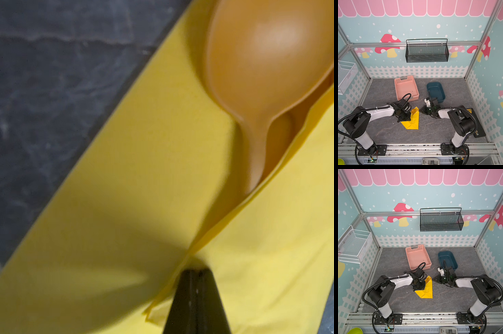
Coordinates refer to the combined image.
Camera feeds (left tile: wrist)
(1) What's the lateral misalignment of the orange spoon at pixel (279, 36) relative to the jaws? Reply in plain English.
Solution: It comes to 2.3 cm right.
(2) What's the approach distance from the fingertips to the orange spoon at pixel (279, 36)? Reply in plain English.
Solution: Close to 0.6 cm.
